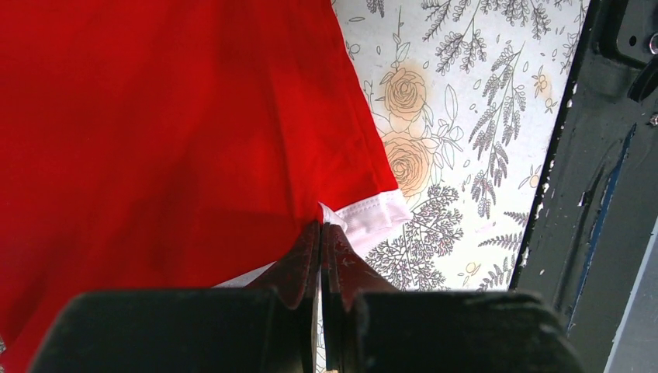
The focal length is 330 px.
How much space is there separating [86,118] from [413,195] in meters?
0.17

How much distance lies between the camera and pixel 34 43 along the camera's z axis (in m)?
0.13

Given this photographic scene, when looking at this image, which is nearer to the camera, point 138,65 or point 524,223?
point 138,65

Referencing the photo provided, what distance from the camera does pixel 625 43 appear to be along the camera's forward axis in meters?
0.21

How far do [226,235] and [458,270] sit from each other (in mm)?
154

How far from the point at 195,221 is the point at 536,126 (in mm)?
215

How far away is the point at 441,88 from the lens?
0.19m

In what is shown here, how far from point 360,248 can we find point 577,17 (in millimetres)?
201

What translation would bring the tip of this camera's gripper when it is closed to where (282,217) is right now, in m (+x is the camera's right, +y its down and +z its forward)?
(-0.020, -0.006, 0.008)

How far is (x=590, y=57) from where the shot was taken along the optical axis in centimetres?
21.8

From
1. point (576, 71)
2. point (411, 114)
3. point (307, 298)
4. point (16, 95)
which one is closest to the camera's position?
point (307, 298)

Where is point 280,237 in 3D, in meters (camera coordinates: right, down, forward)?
(-0.024, 0.023, 0.159)

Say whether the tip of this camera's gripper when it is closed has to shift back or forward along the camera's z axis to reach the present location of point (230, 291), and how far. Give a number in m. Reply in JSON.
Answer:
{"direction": "back", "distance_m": 0.115}

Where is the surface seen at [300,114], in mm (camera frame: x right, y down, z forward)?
(-14, -36, 158)

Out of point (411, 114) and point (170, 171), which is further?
point (411, 114)

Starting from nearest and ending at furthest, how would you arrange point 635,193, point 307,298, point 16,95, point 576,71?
1. point 307,298
2. point 16,95
3. point 576,71
4. point 635,193

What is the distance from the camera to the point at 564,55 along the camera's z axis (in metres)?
0.21

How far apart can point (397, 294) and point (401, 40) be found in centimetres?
17.7

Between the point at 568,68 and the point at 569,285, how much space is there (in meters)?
0.16

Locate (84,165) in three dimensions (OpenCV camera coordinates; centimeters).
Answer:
(-10.2, -1.0, 13.7)

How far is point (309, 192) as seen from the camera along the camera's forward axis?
0.16 m

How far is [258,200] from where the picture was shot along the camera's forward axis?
0.15 metres

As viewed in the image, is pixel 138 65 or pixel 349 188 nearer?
pixel 138 65

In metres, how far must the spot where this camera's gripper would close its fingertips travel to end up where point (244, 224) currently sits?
0.04

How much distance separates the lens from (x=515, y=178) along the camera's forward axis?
0.727ft

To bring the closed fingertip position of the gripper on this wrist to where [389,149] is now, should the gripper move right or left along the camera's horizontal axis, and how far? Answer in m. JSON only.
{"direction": "right", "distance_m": 0.036}

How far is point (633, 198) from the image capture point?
25.2 centimetres
